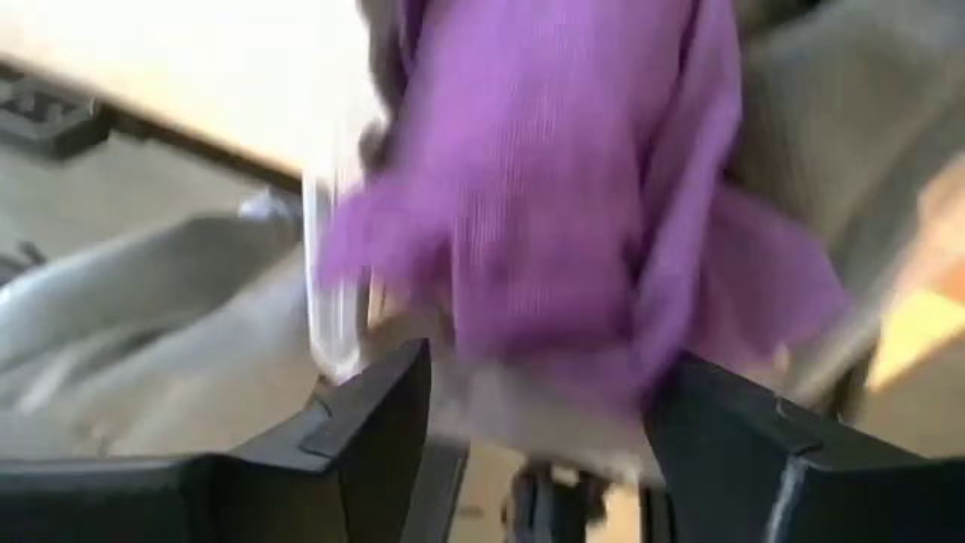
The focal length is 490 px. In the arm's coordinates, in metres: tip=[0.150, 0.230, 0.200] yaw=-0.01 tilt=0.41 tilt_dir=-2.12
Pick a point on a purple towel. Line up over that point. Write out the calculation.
Purple towel: pixel (573, 180)
Where the gripper would land: (534, 356)
Gap right in the picture ~ 0.003 m
Gap up in the picture ~ 0.037 m
Picture right, in the arm's axes = (cos(yaw), sin(yaw)) = (cos(-0.01), sin(-0.01)) = (1.000, -0.010)
Picture up, in the arm's axes = (-sin(yaw), cos(yaw)) = (0.010, 1.000)
Move = gap right * picture right + gap up * picture up = 0.003 * (1.000, -0.010) + 0.037 * (0.010, 1.000) = (0.003, 0.037) m
New position = tip + move = (0.150, 0.230) + (0.003, 0.037) = (0.153, 0.267) m
Distance to move = sqrt(0.003**2 + 0.037**2) = 0.037 m
Lined up to begin with (within 0.02 m)? 0.037 >= 0.02, so no
